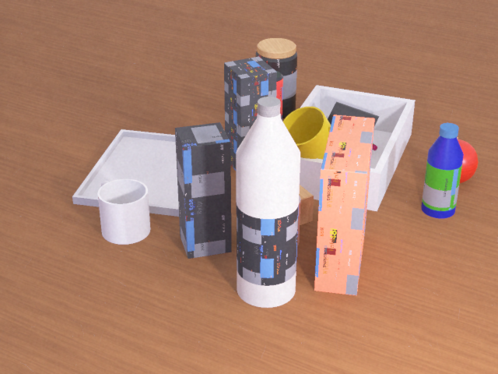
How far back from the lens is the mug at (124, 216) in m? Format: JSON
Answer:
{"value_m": 1.37}
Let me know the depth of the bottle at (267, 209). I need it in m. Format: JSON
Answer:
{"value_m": 1.18}
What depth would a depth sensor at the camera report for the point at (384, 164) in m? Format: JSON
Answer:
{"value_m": 1.47}
